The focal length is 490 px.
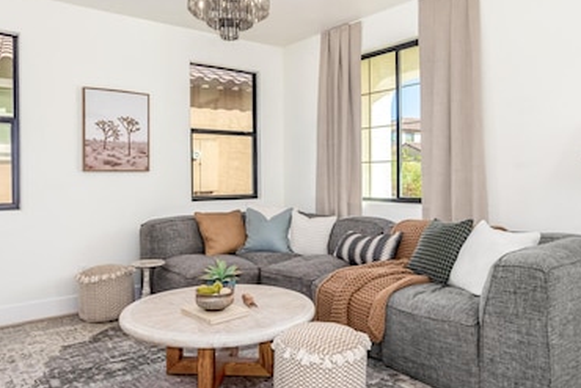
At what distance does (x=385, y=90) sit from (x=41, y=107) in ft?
9.57

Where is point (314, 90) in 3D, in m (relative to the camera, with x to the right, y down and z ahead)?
(0.26, -1.08, 5.04)

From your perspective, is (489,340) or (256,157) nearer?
(489,340)

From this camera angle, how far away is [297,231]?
435 cm

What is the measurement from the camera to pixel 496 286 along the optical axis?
229 centimetres

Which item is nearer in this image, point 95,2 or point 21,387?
point 21,387

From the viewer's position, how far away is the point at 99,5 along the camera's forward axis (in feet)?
13.4

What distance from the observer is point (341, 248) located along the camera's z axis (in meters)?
3.91

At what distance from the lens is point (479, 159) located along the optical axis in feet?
11.4

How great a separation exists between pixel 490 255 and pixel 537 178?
2.93ft

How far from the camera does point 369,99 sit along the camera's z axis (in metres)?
4.60

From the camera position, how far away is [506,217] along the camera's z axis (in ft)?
11.3

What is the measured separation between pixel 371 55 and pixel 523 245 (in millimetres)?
2486

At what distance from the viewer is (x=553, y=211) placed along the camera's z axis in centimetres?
318

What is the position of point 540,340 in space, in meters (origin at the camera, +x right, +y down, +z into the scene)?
(1.08, 0.63, 2.13)

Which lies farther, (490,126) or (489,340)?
(490,126)

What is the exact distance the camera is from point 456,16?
141 inches

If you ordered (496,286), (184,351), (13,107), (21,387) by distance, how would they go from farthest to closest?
(13,107) > (184,351) > (21,387) > (496,286)

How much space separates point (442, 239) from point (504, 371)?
3.16 ft

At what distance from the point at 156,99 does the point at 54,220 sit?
138 cm

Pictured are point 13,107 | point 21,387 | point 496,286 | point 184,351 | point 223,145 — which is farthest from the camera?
point 223,145

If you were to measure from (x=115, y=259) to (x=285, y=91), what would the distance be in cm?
250

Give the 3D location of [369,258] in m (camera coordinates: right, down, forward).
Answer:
(0.58, 0.46, 3.59)
